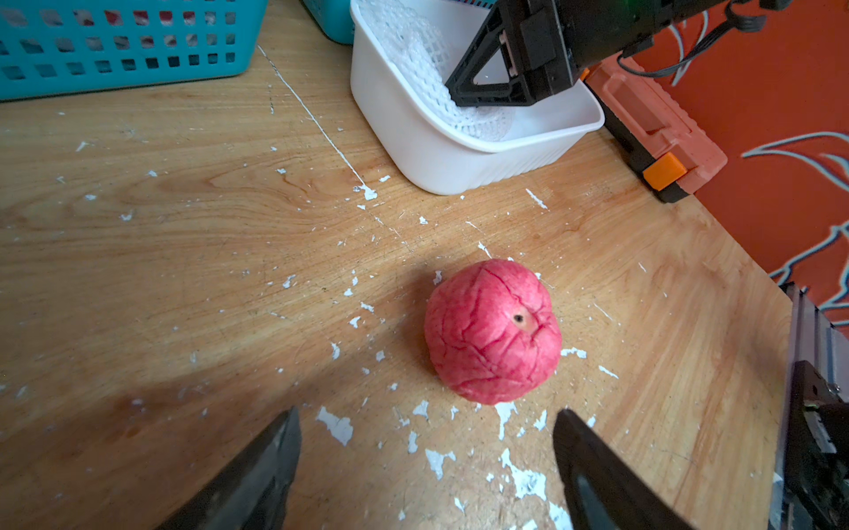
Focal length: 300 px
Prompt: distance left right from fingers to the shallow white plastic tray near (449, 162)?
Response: 1.4 centimeters right.

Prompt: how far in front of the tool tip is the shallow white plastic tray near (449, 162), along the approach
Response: 14.6 centimeters.

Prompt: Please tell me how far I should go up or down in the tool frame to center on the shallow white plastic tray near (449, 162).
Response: 5.0 centimeters up.

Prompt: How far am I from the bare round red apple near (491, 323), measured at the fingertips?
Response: 5.2 centimeters.

